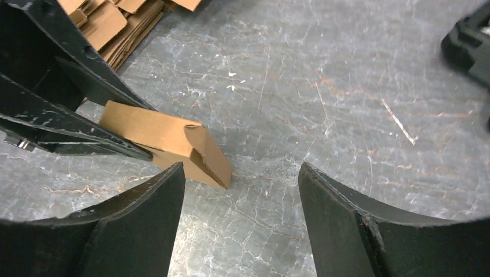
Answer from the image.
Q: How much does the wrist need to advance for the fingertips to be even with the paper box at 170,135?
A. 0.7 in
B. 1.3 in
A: B. 1.3 in
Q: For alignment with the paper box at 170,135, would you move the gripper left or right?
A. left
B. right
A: A. left
